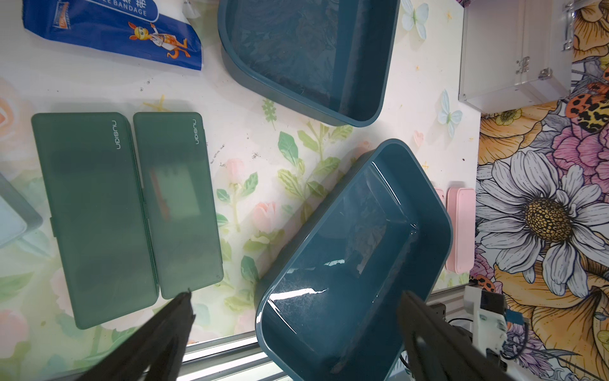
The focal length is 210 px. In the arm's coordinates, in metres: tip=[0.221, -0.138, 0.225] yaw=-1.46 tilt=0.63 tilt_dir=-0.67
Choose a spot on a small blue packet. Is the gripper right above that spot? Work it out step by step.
Small blue packet: at (123, 27)
Going straight down, the gripper lands at: (224, 219)
Offset right in the picture ≈ -0.098 m
Offset up in the picture ≈ 0.196 m
Picture right, in the arm's axes = (cos(yaw), sin(yaw)) = (cos(-1.46), sin(-1.46)) = (0.111, -0.994)
Picture up, in the arm's axes = (-sin(yaw), cos(yaw)) = (0.994, 0.111)
Move = offset right * picture right + offset up * picture up = -0.098 * (0.111, -0.994) + 0.196 * (0.994, 0.111) = (0.184, 0.119) m
New position = tip + move = (0.221, -0.138) + (0.184, 0.119) = (0.405, -0.019) m
Length of the move = sqrt(0.184^2 + 0.119^2) = 0.219 m
Lined up (within 0.02 m)? 0.219 >= 0.02, so no
